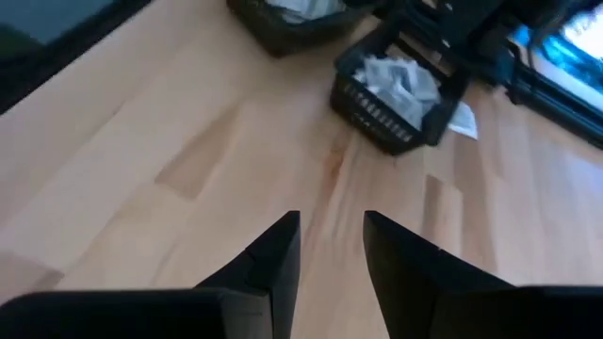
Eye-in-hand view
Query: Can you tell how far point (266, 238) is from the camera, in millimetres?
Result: 81mm
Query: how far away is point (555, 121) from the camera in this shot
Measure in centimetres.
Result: 46.0cm
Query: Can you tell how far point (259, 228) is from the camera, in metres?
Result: 0.221m
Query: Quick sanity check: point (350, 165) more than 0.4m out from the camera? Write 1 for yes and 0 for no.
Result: 0
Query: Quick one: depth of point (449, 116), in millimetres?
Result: 287mm
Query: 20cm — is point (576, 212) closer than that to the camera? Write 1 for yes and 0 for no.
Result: 0
